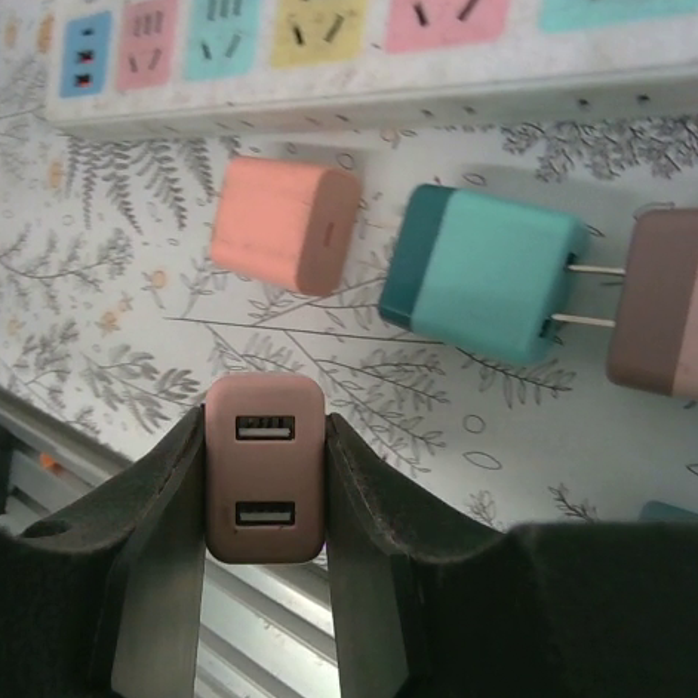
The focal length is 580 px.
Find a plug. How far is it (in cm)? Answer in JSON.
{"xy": [263, 417], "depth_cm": 12.2}
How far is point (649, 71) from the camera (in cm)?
12.5
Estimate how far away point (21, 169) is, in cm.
34.6
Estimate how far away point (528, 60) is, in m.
0.139
